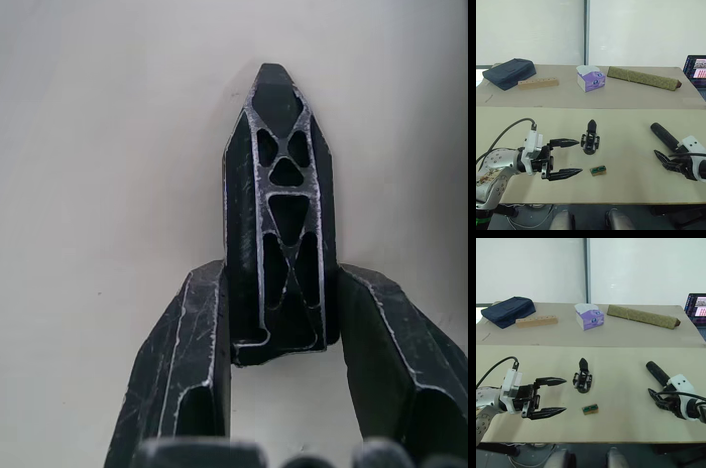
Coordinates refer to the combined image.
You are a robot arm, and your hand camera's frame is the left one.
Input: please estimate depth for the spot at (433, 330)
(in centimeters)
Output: Estimated at 6.7cm.
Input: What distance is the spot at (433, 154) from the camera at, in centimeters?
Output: 9.8cm, roughly.
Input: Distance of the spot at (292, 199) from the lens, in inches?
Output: The spot at (292, 199) sits about 3.5in away.
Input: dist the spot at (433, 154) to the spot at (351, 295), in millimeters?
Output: They're about 45mm apart.
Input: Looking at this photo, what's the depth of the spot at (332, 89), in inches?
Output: Approximately 4.0in.
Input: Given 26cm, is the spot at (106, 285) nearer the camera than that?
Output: yes
